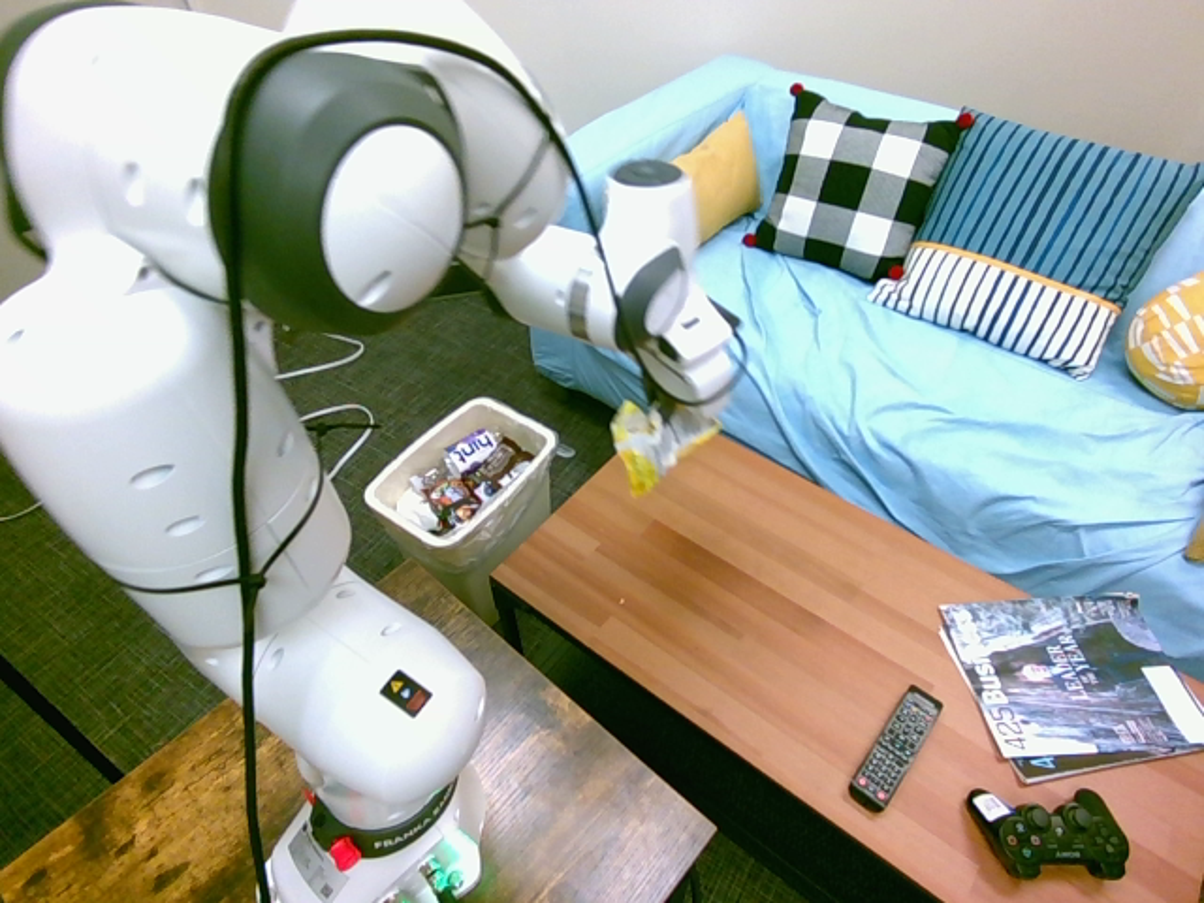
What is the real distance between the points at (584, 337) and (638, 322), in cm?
5.7
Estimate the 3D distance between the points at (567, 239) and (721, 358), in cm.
20.8
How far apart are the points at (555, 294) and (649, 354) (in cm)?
19.8
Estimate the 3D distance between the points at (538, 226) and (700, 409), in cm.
37.2
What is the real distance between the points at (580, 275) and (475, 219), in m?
0.22
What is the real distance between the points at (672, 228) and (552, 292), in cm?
12.5
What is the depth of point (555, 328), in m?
0.68
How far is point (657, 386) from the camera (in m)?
0.87
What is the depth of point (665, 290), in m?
0.66
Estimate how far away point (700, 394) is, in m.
0.77
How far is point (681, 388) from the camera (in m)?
0.80
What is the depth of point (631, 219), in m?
0.64
